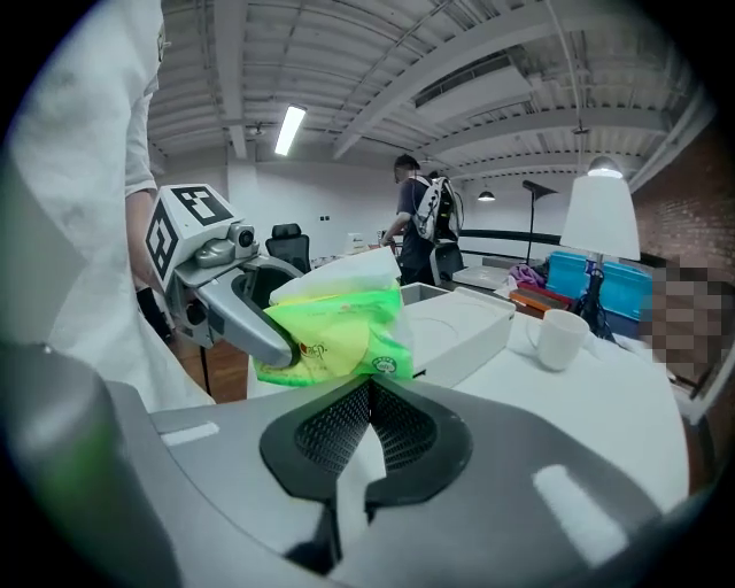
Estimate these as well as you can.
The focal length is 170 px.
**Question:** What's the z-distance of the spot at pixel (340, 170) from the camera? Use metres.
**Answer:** The camera is 3.59 metres from the spot at pixel (340, 170).

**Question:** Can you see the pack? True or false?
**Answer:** true

